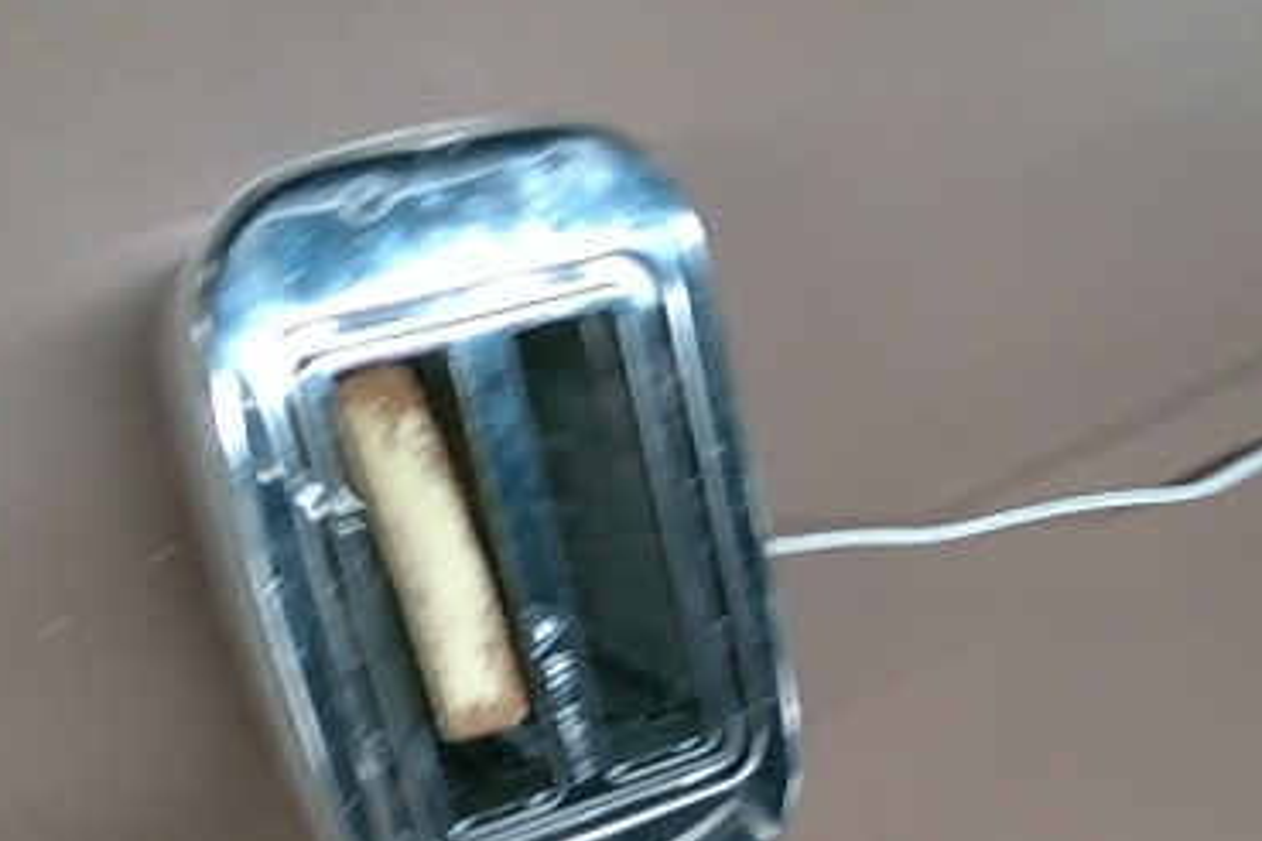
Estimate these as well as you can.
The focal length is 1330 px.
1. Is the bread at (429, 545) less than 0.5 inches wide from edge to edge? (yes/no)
No.
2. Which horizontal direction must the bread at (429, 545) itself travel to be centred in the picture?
right
